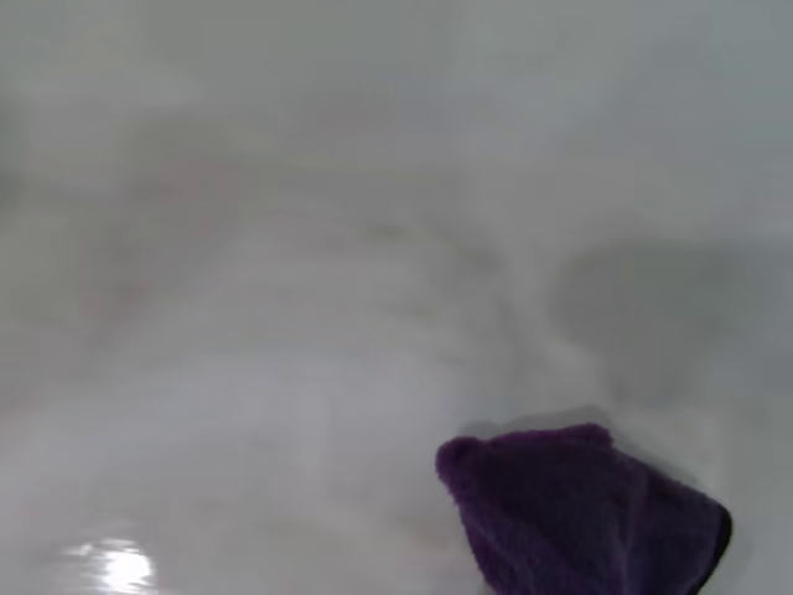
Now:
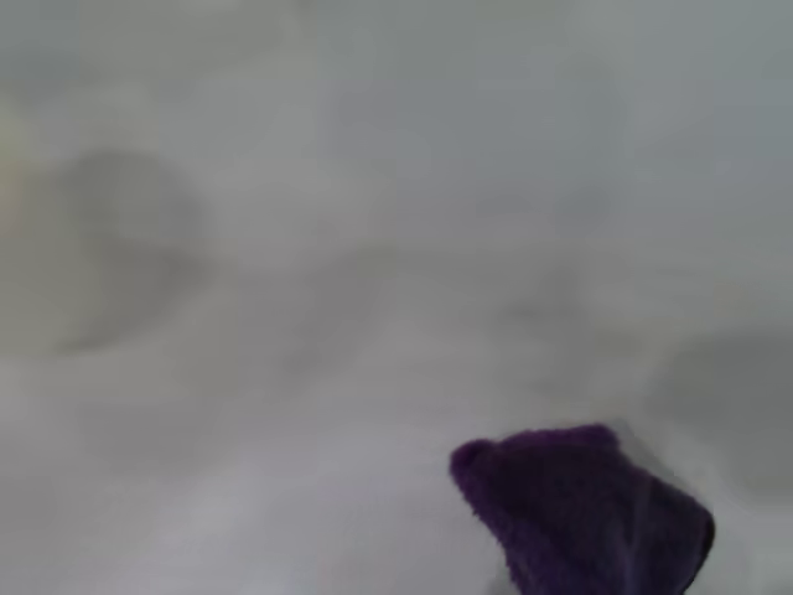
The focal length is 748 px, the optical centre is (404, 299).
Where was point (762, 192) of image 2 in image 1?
[605, 102]
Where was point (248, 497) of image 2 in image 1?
[68, 447]
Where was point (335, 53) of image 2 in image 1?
out of view
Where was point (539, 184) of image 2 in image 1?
[379, 95]
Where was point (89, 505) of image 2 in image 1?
out of view
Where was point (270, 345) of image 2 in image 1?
[84, 279]
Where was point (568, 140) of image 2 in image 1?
[408, 47]
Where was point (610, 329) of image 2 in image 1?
[454, 248]
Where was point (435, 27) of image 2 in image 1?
out of view
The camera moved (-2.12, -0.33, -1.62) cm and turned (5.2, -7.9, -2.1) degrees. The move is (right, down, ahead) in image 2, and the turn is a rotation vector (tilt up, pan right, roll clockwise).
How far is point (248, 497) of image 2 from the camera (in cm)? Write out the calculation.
In image 1: (68, 447)
Lens distortion: small
Corrected for the turn = (68, 447) rotated by (-5.2, 7.9, 2.1) degrees = (174, 499)
Shift in x = 174 - 248 = -74 px
Pixels from centre = 174 - 404 = -230 px
Depth = (focal length · move right - pixels from centre · move ahead) / shift = (748 · (-2.12) - (-230) · (-1.62)) / (-74) = (-1585.76 - 372.6) / (-74) = -1958.36 / (-74) = 26.5 cm
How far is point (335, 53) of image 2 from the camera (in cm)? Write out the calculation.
In image 1: out of view, so can't triangulate
Depth by eye ≈ 30.6 cm
